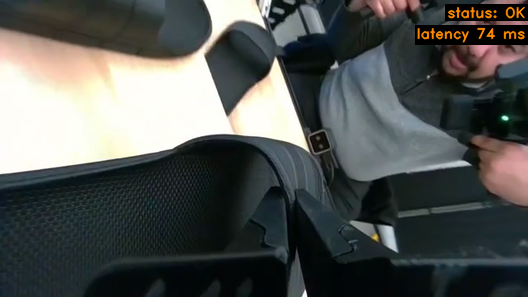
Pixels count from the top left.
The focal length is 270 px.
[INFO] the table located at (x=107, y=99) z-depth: 189 mm
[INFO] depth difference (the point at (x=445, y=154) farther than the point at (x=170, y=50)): 609 mm
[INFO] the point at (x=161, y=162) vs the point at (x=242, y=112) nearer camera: the point at (x=161, y=162)
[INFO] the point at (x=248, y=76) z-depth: 489 mm
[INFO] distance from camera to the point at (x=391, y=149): 871 mm
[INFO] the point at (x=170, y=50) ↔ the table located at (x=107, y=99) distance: 68 mm
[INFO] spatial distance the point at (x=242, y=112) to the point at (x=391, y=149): 606 mm
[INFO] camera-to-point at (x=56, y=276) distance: 116 mm
